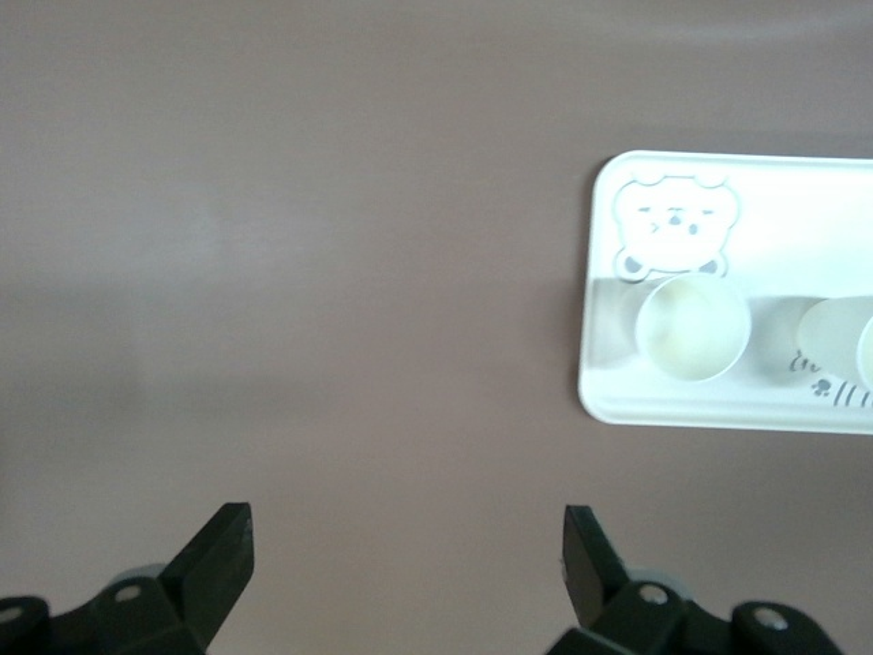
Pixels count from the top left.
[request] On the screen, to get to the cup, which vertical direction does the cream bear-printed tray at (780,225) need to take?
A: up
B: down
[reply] B: down
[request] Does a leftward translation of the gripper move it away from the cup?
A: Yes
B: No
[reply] A: Yes
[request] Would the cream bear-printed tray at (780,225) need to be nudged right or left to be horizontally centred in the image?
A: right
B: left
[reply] B: left
